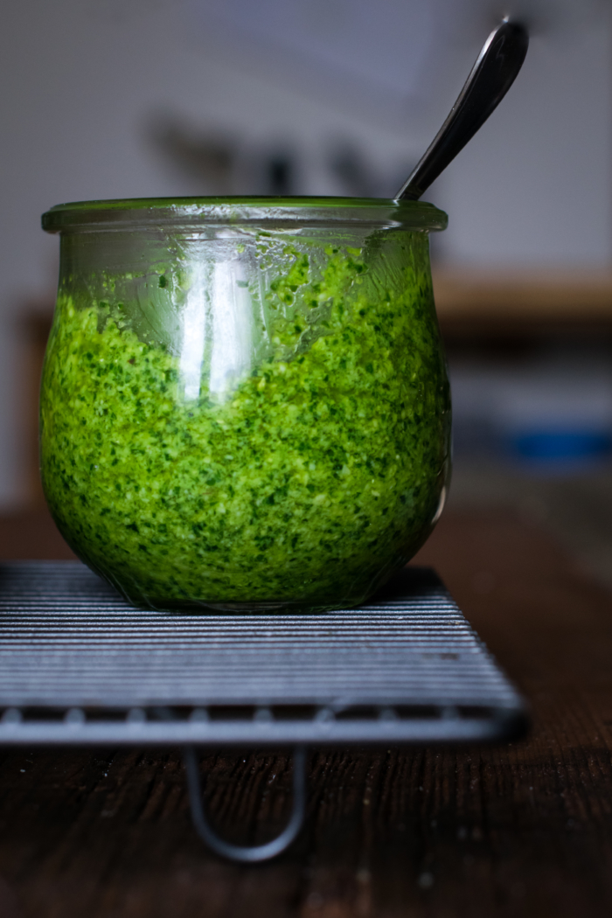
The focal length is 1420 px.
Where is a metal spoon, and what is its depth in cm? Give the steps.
Position in the image: (470, 104)
Edge pixels: (408, 199), (522, 26)
Span in the image = √((522 - 408)² + (199 - 26)²) = 207 px
Real span ≈ 4.4 cm
Distance from the camera = focal length × real span / span in the image = 1420 × 4.4 / 207 = 30.2 cm
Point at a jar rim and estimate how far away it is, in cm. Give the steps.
Position in the image: (243, 212)
Edge pixels: (42, 215), (441, 212)
Span in the image = √((441 - 42)² + (215 - 212)²) = 399 px
Real span ≈ 8.2 cm
Distance from the camera = focal length × real span / span in the image = 1420 × 8.2 / 399 = 29.2 cm
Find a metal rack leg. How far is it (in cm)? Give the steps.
Position in the image: (238, 848)
Edge pixels: (191, 807), (302, 821)
Span in the image = √((302 - 191)² + (821 - 807)²) = 112 px
Real span ≈ 2.0 cm
Distance from the camera = focal length × real span / span in the image = 1420 × 2.0 / 112 = 25.4 cm
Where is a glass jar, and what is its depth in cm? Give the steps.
Position in the image: (246, 399)
Edge pixels: (235, 201), (253, 608)
Span in the image = √((253 - 235)² + (608 - 201)²) = 407 px
Real span ≈ 8.5 cm
Distance from the camera = focal length × real span / span in the image = 1420 × 8.5 / 407 = 29.7 cm
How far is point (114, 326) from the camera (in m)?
0.30
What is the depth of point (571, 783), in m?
0.28
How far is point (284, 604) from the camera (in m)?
0.31
